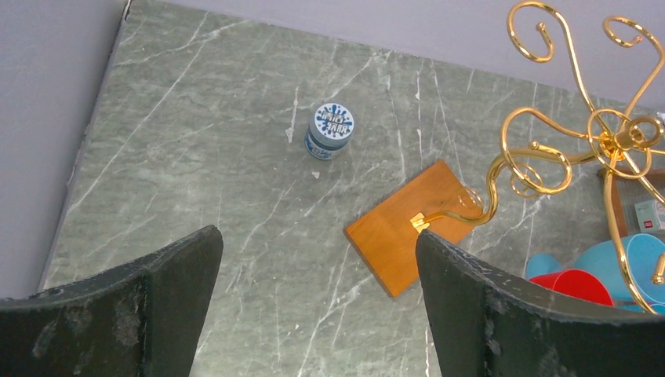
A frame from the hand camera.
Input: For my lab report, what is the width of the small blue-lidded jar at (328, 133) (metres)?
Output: Close to 0.058m.
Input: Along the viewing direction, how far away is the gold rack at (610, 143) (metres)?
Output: Looks like 0.247m.
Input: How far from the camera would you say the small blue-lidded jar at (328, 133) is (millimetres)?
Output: It's roughly 474mm from the lens.
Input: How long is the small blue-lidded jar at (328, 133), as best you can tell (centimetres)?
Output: Probably 8.5cm.
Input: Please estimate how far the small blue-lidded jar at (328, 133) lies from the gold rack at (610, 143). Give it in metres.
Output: Around 0.312m.
